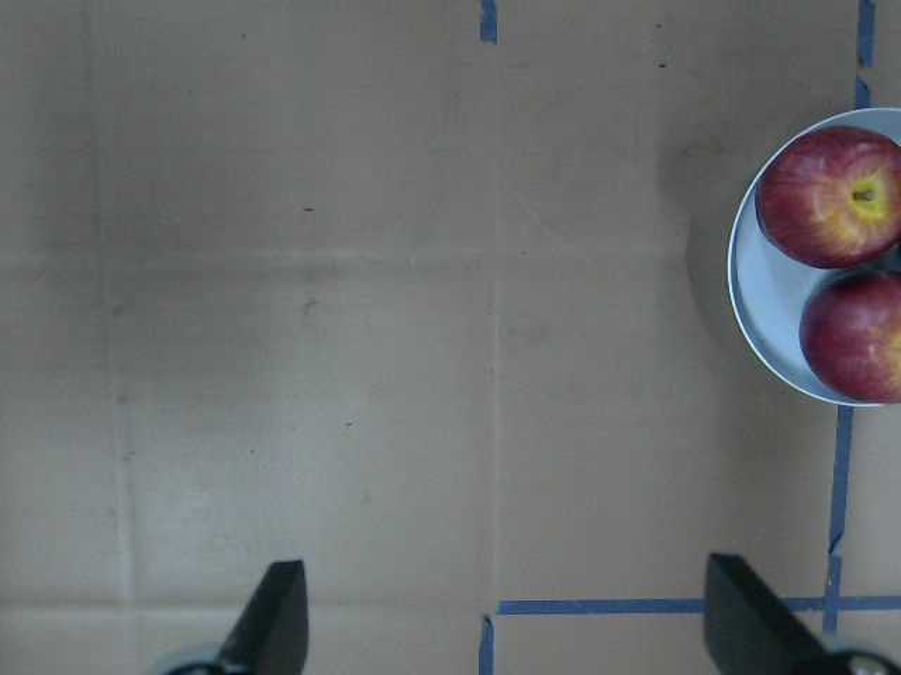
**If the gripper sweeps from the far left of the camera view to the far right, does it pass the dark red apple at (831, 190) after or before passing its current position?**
After.

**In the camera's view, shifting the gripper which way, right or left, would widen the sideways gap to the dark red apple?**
Left.

